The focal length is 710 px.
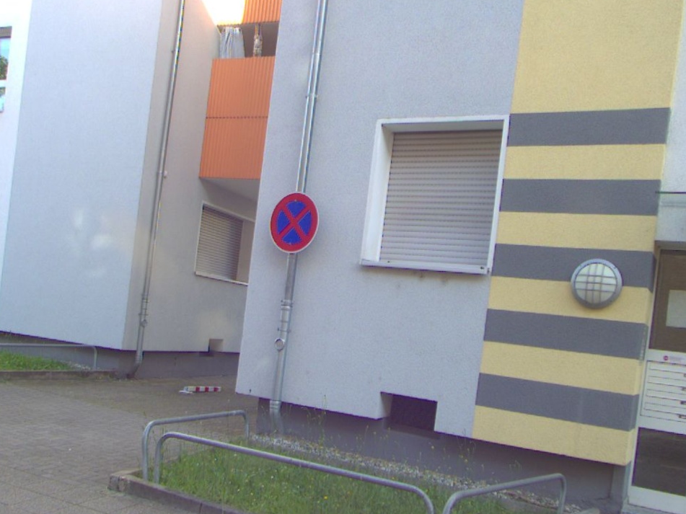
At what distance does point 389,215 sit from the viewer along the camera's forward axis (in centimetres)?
727

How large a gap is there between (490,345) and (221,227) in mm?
9339

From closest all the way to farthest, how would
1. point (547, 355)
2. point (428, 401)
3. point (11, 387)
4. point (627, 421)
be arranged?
point (627, 421)
point (547, 355)
point (428, 401)
point (11, 387)

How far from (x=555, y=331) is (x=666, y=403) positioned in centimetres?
110

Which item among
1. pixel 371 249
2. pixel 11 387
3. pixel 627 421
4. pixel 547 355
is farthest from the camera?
pixel 11 387

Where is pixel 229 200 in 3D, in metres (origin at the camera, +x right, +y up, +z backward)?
(-2.31, 1.08, -14.40)

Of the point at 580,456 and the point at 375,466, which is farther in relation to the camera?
the point at 375,466

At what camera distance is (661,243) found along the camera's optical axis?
602 cm

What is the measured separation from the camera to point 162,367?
507 inches

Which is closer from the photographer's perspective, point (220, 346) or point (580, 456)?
point (580, 456)

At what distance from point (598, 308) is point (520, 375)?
836 mm

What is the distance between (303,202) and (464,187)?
1571 mm

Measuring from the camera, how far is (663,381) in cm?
610

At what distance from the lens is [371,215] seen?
23.1 feet

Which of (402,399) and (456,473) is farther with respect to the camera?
(402,399)

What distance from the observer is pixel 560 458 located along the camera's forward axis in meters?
6.06

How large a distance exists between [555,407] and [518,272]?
45.7 inches

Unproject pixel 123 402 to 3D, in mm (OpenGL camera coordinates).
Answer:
(-2971, -1893, -9332)

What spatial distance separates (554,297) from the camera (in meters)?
6.16

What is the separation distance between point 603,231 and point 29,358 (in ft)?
29.3

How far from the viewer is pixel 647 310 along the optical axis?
19.0 feet

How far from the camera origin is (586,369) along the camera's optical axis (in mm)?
5977

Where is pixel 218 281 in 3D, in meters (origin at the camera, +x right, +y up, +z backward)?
(-2.51, -0.48, -14.25)
